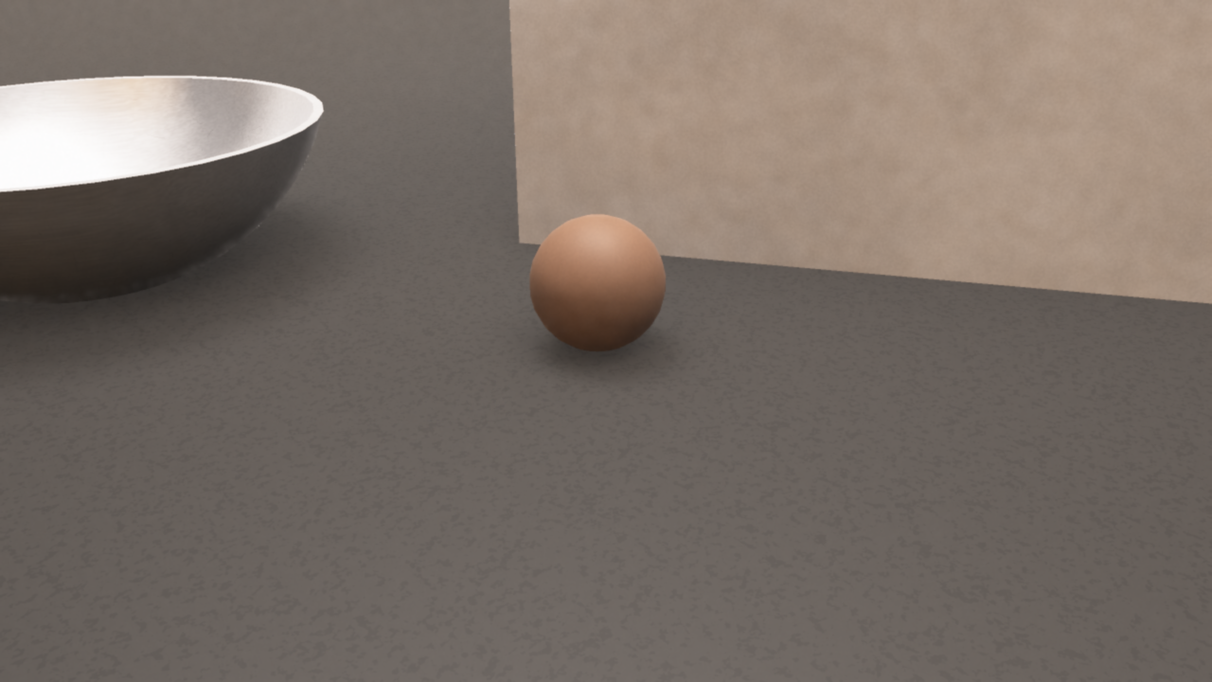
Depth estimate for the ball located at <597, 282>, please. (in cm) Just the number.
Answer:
24.7
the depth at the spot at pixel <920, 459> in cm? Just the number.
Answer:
22.0
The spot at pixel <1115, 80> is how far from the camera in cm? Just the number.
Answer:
28.1
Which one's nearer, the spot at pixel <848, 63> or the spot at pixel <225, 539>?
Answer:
spot at pixel <225, 539>
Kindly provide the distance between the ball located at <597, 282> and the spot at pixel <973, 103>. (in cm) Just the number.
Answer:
13.2
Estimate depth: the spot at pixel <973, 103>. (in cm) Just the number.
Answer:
29.3
